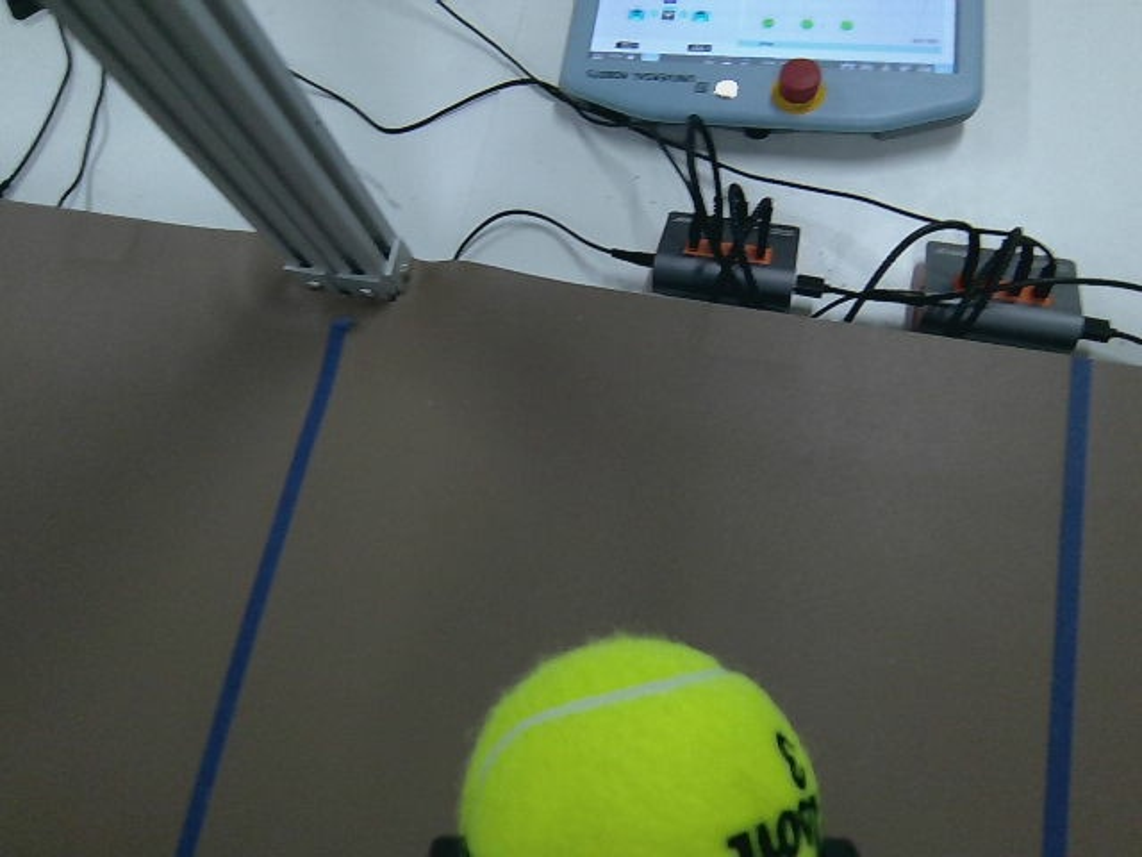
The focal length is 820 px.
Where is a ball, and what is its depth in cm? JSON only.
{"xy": [632, 748], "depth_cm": 11.8}
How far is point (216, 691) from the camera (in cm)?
43.3
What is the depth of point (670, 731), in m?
0.12
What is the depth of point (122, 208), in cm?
66.2
